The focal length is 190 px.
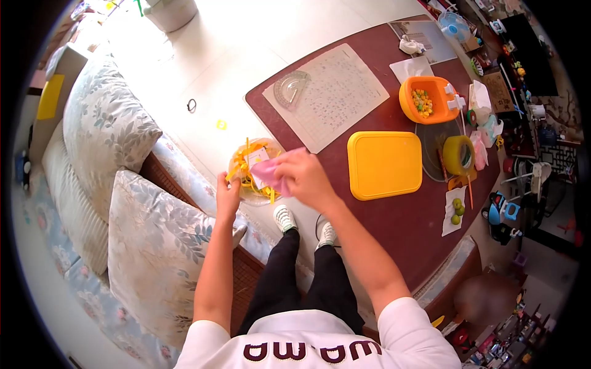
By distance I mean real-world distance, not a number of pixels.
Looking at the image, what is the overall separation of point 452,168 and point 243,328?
2.418ft

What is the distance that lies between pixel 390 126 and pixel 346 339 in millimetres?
461

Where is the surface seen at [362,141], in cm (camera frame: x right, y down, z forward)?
(13.4, -10.1, 39.1)

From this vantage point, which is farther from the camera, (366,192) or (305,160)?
(366,192)

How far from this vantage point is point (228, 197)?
0.400m

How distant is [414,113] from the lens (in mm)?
348

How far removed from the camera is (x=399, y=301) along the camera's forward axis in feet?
0.740

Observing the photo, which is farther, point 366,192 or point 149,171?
point 149,171

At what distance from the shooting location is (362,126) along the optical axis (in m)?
0.407

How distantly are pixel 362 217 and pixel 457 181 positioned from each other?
669 mm

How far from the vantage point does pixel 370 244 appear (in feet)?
1.022

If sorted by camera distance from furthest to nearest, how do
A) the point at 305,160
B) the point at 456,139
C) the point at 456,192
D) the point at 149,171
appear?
the point at 149,171 > the point at 456,192 > the point at 456,139 > the point at 305,160

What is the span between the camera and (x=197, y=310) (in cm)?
26.3

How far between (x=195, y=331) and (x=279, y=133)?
417mm

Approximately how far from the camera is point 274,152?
0.506 meters

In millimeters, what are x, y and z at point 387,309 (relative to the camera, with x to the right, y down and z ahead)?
(138, 194, 232)

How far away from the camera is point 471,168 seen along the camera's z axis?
0.417 metres

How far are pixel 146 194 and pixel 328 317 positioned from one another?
640 millimetres

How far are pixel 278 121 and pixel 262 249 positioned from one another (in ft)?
1.980

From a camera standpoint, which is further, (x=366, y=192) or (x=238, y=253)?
(x=238, y=253)

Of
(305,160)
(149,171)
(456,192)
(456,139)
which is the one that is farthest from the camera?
(149,171)

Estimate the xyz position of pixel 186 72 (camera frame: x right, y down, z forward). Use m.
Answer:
(-0.709, -0.712, 0.854)

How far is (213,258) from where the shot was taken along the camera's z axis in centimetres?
32.9
